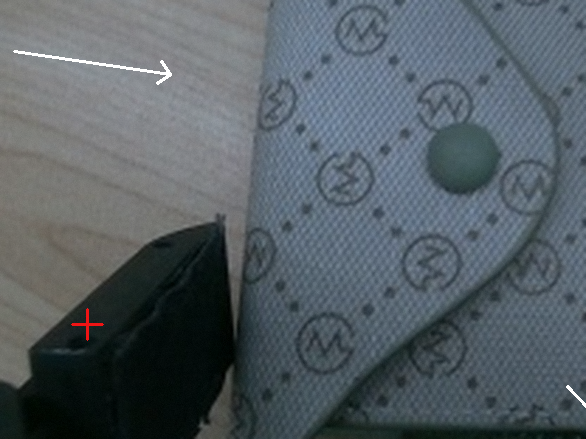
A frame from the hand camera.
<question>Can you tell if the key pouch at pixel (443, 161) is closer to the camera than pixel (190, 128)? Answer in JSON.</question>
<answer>{"result": true}</answer>
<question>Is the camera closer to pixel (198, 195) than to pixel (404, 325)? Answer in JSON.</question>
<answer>{"result": false}</answer>
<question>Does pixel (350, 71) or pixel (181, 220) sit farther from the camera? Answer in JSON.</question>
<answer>{"result": "pixel (181, 220)"}</answer>
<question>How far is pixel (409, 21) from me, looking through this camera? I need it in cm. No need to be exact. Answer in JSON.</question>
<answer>{"result_cm": 9}</answer>
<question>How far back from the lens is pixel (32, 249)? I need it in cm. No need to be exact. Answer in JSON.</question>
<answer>{"result_cm": 12}</answer>
